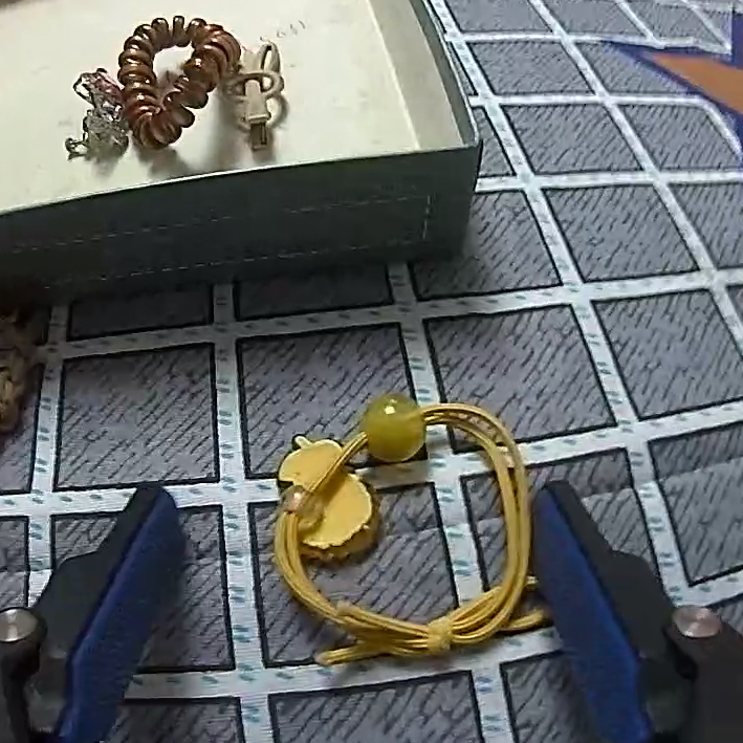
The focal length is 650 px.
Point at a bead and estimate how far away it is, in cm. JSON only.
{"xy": [394, 423], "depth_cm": 12.6}
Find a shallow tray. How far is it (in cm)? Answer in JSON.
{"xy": [370, 168], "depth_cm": 13.1}
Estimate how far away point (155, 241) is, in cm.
13.9
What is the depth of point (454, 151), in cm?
13.0
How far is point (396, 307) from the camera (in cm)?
15.2
